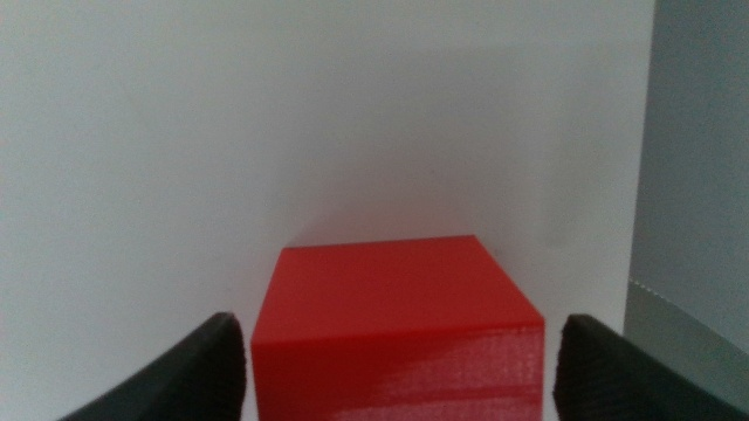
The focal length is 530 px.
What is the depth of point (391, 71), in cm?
13.4
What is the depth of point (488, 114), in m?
0.137
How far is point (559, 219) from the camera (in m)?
0.145
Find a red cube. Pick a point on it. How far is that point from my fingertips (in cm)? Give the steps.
Where the fingertips would meet: pixel (399, 355), depth ≈ 11.9 cm
Red cube: pixel (392, 316), depth ≈ 9.8 cm
Forward = object depth - fingertip depth = 9.8 - 11.9 = -2.1 cm
Right of the fingertips ≈ -0.3 cm
Down from the fingertips ≈ -1.3 cm
Distance = sqrt(forward^2 + right^2 + down^2) = sqrt((-2.1)^2 + (-0.3)^2 + (-1.3)^2) = 2.5 cm
